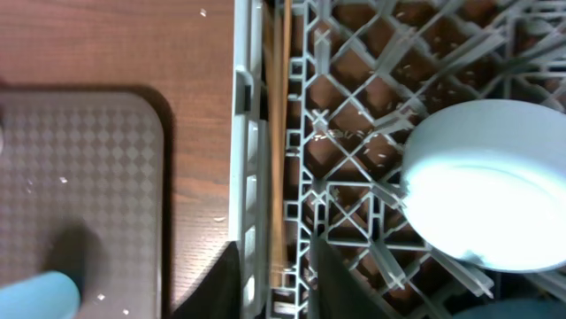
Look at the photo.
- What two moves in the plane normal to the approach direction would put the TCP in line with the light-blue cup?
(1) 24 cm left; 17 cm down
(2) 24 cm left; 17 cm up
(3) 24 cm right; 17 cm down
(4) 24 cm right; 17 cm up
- 1
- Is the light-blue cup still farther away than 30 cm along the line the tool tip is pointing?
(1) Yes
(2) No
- 2
